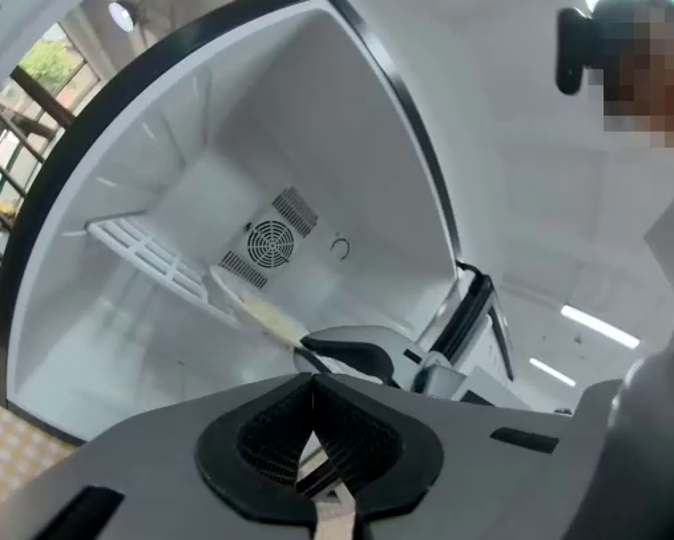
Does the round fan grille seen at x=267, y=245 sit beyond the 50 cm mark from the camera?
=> No.
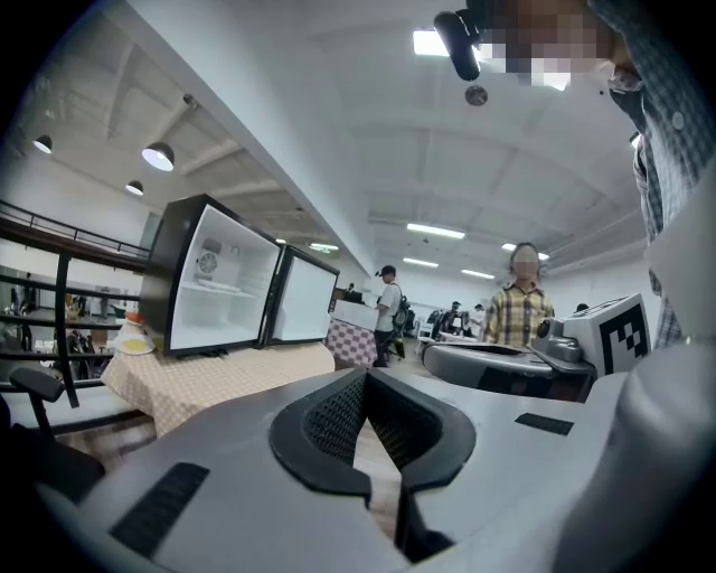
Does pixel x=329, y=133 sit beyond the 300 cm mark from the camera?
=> No.
